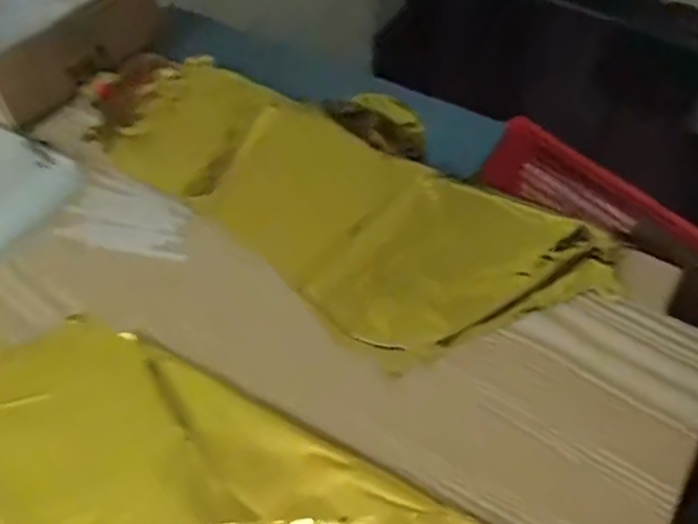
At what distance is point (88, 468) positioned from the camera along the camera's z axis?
35.6 cm

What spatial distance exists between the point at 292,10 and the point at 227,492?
1.683 ft

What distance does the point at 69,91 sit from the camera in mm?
561

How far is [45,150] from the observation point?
52.2cm

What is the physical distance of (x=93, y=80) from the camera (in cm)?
57.2

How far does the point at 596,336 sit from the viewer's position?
15.80 inches

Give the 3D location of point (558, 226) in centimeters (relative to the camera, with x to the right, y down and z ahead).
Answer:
(14.7, -2.5, 44.9)

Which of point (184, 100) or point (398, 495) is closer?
point (398, 495)

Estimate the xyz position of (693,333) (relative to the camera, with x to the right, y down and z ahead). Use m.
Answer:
(0.212, 0.044, 0.394)

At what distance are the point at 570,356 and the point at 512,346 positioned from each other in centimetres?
3.5

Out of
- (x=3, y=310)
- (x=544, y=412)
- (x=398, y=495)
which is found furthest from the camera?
(x=3, y=310)

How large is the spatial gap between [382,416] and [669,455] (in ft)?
0.529

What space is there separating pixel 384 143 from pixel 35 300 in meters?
0.305

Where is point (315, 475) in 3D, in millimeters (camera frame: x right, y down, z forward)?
(-18, 116, 347)

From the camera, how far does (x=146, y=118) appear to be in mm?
554

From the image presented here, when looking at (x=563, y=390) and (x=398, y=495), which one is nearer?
(x=398, y=495)

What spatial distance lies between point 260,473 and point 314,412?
0.064m

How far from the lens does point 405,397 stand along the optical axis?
0.391 m

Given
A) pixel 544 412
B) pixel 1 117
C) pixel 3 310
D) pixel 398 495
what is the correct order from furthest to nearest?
pixel 1 117 → pixel 3 310 → pixel 544 412 → pixel 398 495

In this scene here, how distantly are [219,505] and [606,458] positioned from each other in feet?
0.702

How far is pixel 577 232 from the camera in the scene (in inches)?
17.39

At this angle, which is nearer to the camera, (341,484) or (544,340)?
(341,484)

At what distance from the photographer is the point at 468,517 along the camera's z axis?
1.093 feet
